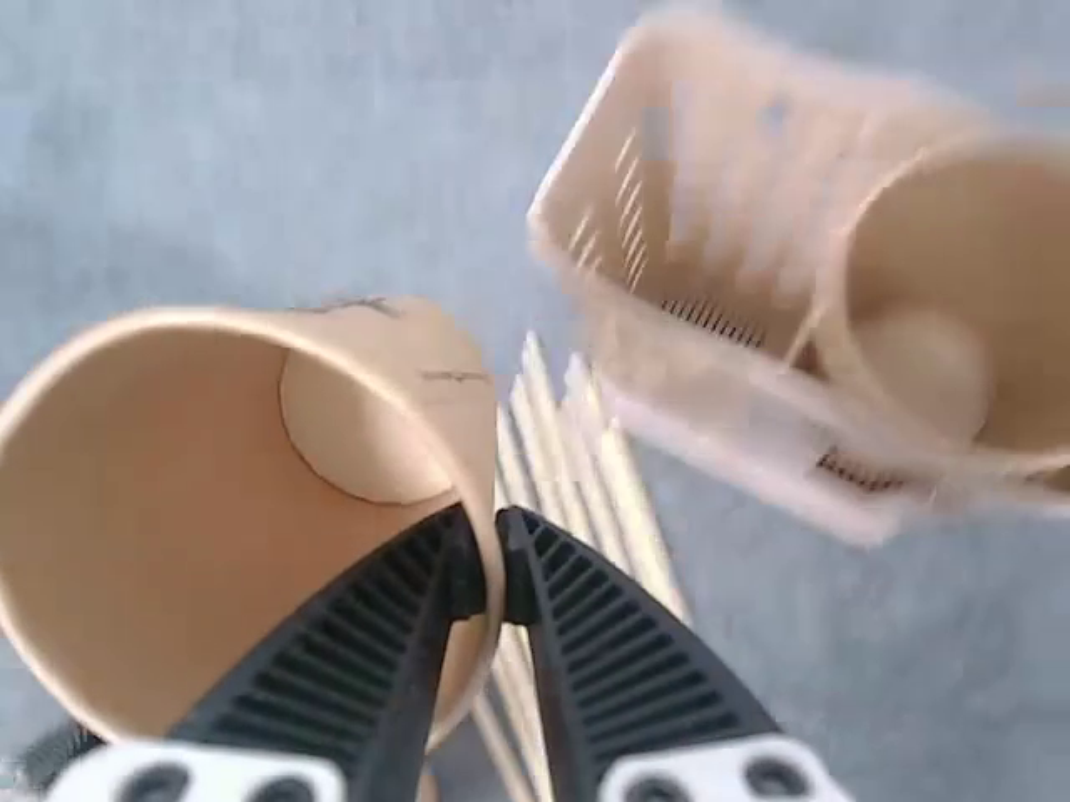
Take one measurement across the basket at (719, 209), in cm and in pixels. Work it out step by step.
True size ≈ 21.0 cm
Edges: (700, 467), (874, 74)
Size in pixels = sqrt((874 - 700)^2 + (467 - 74)^2) = 430 px
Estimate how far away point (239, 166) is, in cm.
40.0
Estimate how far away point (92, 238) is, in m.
0.40
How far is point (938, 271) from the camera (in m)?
0.21
